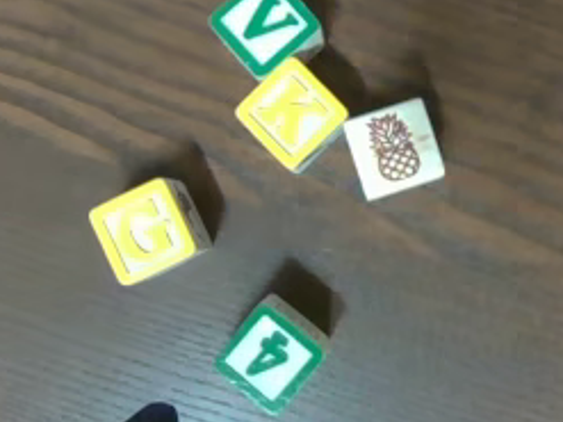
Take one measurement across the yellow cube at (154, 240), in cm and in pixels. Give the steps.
Real size ≈ 3.2 cm
Edge pixels: (129, 190), (169, 269)
Size in pixels = √((169 - 129)² + (269 - 190)²) = 89 px
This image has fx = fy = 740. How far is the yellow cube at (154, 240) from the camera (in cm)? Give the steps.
Distance = focal length · real size / size in pixels = 740 · 3.2 / 89 = 26.6 cm
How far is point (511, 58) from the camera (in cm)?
30.0
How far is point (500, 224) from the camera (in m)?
0.30
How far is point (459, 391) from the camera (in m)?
0.29
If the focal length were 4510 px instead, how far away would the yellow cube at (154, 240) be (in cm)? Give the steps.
Distance = focal length · real size / size in pixels = 4510 · 3.2 / 89 = 162.2 cm
